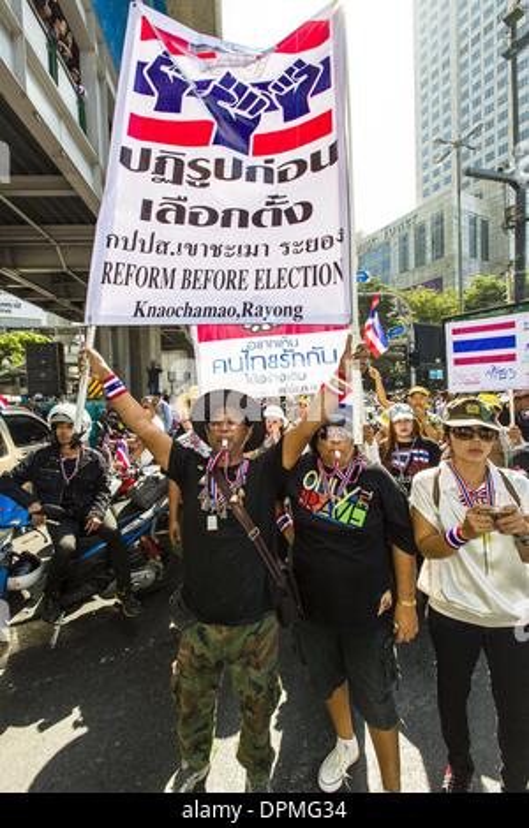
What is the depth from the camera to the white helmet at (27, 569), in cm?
396.5
